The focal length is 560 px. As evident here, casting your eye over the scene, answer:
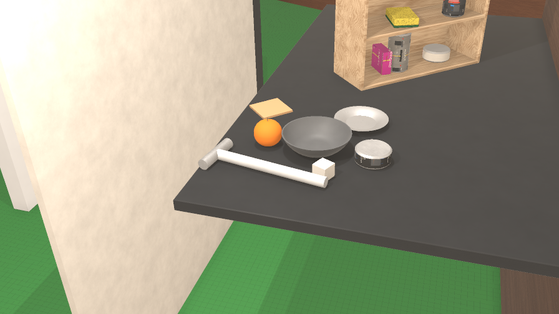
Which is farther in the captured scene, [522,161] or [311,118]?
[311,118]

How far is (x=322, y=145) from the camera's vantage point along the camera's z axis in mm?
1368

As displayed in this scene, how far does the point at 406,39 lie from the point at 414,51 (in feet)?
0.68

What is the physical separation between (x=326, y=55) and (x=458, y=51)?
0.43 m

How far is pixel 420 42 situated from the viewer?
1853 mm

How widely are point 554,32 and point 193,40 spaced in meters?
1.21

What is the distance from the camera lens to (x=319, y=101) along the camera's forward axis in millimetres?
1584

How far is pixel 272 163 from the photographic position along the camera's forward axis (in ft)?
4.14

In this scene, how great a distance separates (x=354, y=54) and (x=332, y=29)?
509mm

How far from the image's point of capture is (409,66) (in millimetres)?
1759

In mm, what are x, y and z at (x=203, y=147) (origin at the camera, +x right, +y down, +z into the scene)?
(-293, -37, 2171)

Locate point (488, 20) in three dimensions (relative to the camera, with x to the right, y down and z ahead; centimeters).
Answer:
(79.3, -51.8, 213.6)

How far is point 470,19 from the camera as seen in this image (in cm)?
168.9

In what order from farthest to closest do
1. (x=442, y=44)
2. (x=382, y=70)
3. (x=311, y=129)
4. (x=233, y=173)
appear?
(x=442, y=44)
(x=382, y=70)
(x=311, y=129)
(x=233, y=173)

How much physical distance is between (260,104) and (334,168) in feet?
1.31

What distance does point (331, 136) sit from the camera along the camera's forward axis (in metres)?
1.39

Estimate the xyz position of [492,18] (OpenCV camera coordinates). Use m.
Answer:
(0.818, -0.533, 2.159)

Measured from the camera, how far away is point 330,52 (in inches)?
74.86

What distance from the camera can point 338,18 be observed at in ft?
5.42

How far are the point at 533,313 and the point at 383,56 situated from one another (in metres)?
0.84

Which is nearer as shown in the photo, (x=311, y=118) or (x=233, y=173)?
(x=233, y=173)

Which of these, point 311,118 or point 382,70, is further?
point 382,70

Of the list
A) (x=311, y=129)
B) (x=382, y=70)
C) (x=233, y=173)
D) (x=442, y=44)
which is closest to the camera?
(x=233, y=173)
